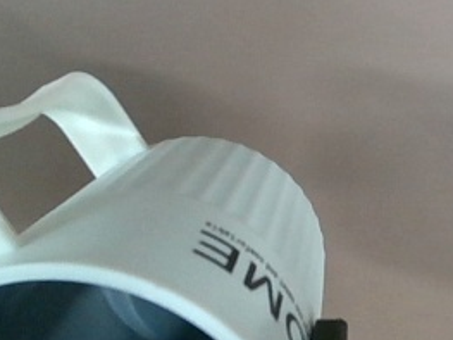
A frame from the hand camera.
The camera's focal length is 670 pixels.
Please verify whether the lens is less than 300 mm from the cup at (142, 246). yes
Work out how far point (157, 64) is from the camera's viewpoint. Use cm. 31.8 cm
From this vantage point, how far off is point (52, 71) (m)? 0.330 m
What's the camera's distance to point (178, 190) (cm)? 14.8 cm
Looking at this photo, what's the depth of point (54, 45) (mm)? 326 mm
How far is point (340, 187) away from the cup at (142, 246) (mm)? 205 mm
